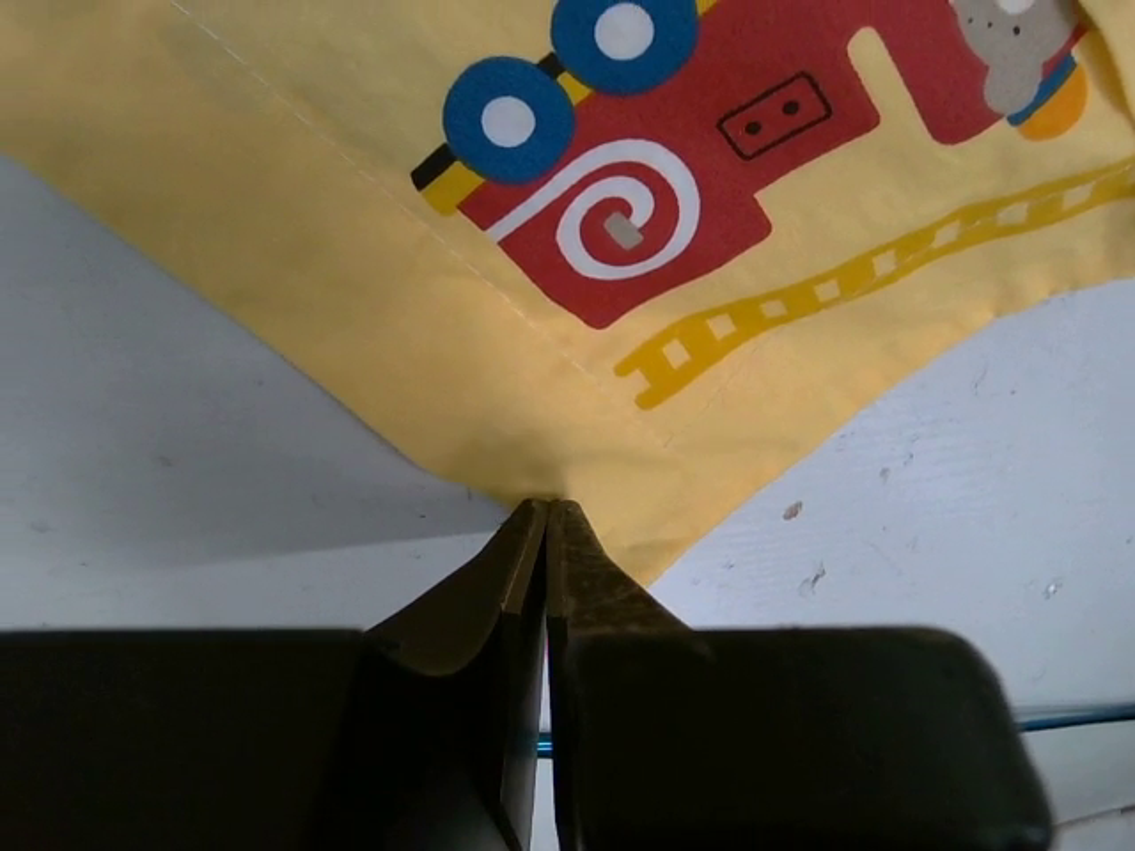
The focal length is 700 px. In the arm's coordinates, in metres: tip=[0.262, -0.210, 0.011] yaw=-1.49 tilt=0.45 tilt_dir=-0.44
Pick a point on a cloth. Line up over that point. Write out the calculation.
Cloth: at (605, 249)
Spot straight below the gripper: (545, 510)
Offset right in the picture ≈ 0.012 m
Offset up in the picture ≈ 0.056 m
Picture right, in the arm's axes = (cos(yaw), sin(yaw)) = (cos(-1.49), sin(-1.49)) = (0.081, -0.997)
Picture up, in the arm's axes = (-sin(yaw), cos(yaw)) = (0.997, 0.081)
Move = offset right * picture right + offset up * picture up = 0.012 * (0.081, -0.997) + 0.056 * (0.997, 0.081) = (0.057, -0.007) m
Target = tip + move = (0.262, -0.210) + (0.057, -0.007) = (0.319, -0.217) m
Distance to move = sqrt(0.057^2 + (-0.007)^2) = 0.057 m
Lined up before moving (within 0.02 m)? 0.057 >= 0.02, so no
